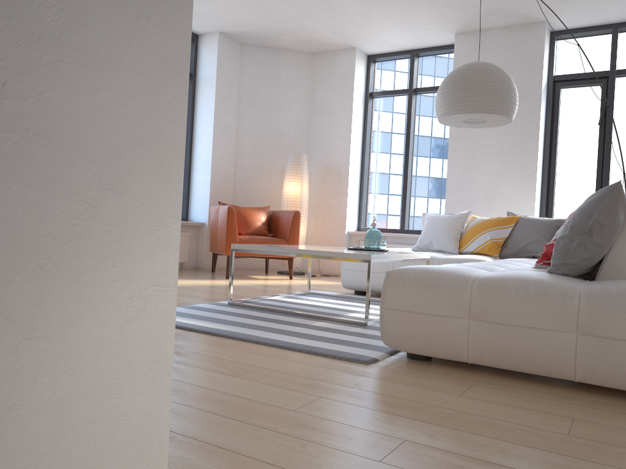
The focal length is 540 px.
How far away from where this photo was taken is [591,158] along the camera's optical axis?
19.9 ft

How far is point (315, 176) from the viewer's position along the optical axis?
735 cm

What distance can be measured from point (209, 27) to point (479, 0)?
3.20 metres

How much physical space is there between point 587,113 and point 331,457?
593cm

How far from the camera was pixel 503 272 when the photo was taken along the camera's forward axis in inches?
94.9

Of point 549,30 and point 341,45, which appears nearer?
point 549,30

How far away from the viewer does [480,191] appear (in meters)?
6.21

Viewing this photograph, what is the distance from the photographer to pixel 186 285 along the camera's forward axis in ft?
16.4

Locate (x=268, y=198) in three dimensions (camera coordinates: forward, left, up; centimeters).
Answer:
(730, 60, 49)

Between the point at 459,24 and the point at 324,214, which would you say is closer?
the point at 459,24

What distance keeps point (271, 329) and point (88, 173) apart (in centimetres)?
240

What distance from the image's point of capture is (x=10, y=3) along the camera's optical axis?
1.88 ft

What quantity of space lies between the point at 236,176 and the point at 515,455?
20.0ft

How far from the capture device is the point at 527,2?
5476mm

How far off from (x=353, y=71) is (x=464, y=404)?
5.90 m

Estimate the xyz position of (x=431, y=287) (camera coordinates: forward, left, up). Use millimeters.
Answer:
(2374, -518, -234)

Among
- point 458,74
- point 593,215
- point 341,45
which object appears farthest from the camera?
point 341,45

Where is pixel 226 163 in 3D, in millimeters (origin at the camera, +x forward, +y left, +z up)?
(7042, 1124, 925)

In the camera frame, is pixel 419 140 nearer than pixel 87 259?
No

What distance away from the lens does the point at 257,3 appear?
587 centimetres

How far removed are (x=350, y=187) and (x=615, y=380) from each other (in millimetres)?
5298

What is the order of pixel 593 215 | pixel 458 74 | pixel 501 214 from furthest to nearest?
pixel 501 214 > pixel 458 74 > pixel 593 215

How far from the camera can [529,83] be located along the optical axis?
235 inches
